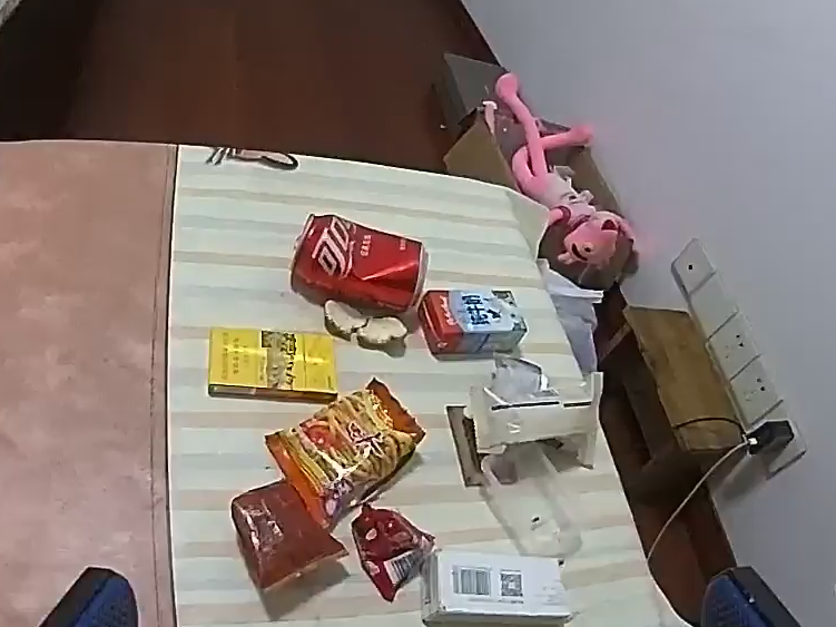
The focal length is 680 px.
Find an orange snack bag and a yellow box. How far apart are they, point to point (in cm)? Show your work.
Orange snack bag: at (344, 450), depth ≈ 49.5 cm
Yellow box: at (272, 361), depth ≈ 52.6 cm
Difference across the image ≈ 8.9 cm
Depth difference = 52.6 - 49.5 = 3.1 cm
Straight-line distance = √(difference across the image² + depth difference²) = √(8.9² + 3.1²) = 9.4 cm
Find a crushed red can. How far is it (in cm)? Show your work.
Pixel: (359, 264)
Opposite edges: (295, 251), (424, 277)
Size in pixels = √((424 - 295)² + (277 - 251)²) = 132 px
Real size ≈ 11.1 cm
Depth = focal length × real size / size in pixels = 680 × 11.1 / 132 = 57.2 cm
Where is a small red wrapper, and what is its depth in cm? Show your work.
Pixel: (392, 548)
Opposite edges: (351, 530), (419, 574)
Size in pixels = √((419 - 351)² + (574 - 530)²) = 81 px
Real size ≈ 5.8 cm
Depth = focal length × real size / size in pixels = 680 × 5.8 / 81 = 48.7 cm
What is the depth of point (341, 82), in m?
1.624
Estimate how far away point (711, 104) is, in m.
1.116
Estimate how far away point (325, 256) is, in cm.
55.9
